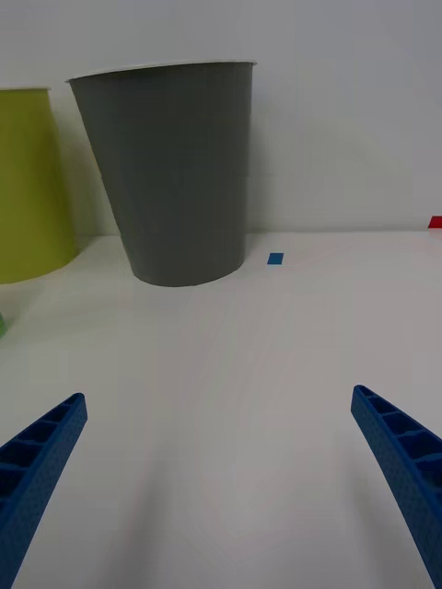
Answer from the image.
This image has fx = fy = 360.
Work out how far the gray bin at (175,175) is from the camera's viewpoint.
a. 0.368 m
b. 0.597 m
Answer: a. 0.368 m
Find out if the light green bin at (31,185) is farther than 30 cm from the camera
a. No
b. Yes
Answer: b. Yes
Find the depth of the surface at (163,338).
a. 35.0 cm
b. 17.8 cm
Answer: a. 35.0 cm
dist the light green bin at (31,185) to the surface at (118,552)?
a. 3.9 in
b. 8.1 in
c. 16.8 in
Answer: c. 16.8 in
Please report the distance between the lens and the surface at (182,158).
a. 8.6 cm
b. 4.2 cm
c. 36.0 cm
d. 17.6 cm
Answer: c. 36.0 cm
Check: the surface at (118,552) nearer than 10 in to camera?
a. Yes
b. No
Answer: a. Yes
